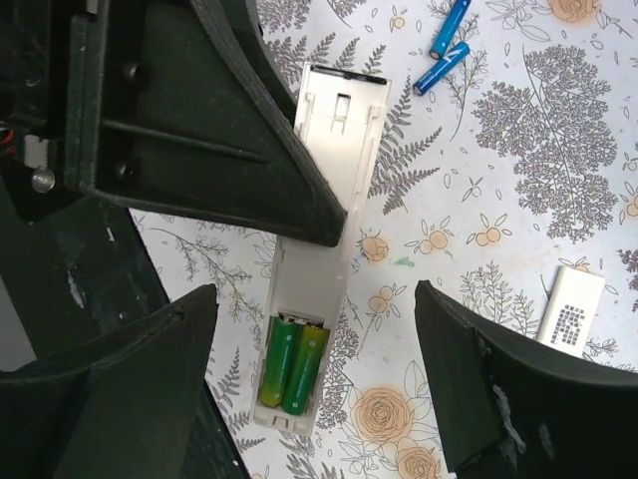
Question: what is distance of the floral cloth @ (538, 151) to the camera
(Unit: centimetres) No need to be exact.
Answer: 26 centimetres

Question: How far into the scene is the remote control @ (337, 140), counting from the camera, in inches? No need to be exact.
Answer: 5 inches

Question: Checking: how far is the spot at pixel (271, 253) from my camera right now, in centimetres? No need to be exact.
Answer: 28 centimetres

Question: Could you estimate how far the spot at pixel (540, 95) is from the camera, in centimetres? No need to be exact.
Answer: 26 centimetres

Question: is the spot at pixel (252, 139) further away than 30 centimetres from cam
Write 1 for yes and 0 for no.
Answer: 0

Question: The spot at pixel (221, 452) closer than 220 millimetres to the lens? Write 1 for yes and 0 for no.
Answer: 0

